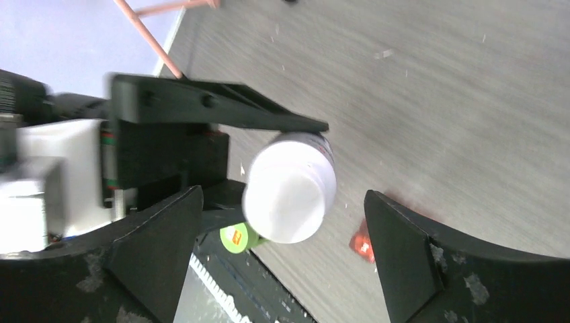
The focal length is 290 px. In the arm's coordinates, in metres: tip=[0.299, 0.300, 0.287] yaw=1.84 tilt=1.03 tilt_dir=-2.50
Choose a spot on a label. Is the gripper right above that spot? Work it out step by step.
Label: pixel (300, 138)
Where the gripper would land: (280, 195)
Offset right in the image: about -0.001 m
Offset up in the image: about 0.033 m
Image right, in the arm's axes = (cos(yaw), sin(yaw)) = (cos(1.84), sin(1.84)) = (-0.266, 0.964)
Image up, in the arm's axes = (-sin(yaw), cos(yaw)) = (-0.964, -0.266)
Move = offset right * image right + offset up * image up = -0.001 * (-0.266, 0.964) + 0.033 * (-0.964, -0.266) = (-0.032, -0.010) m
Target = tip + move = (0.299, 0.300) + (-0.032, -0.010) = (0.267, 0.290) m
Distance to move = sqrt((-0.032)^2 + (-0.010)^2) = 0.034 m
Lined up (within 0.02 m)? 0.034 >= 0.02, so no
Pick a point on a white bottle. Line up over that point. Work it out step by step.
White bottle: pixel (290, 192)
Where the gripper would land: (280, 195)
Offset right in the image: about 0.012 m
Offset up in the image: about 0.003 m
Image right, in the arm's axes = (cos(yaw), sin(yaw)) = (cos(1.84), sin(1.84)) = (-0.266, 0.964)
Image up, in the arm's axes = (-sin(yaw), cos(yaw)) = (-0.964, -0.266)
Move = offset right * image right + offset up * image up = 0.012 * (-0.266, 0.964) + 0.003 * (-0.964, -0.266) = (-0.006, 0.011) m
Target = tip + move = (0.299, 0.300) + (-0.006, 0.011) = (0.293, 0.311) m
Distance to move = sqrt((-0.006)^2 + 0.011^2) = 0.013 m
Lined up before the move (within 0.02 m)? 0.013 < 0.02, so yes
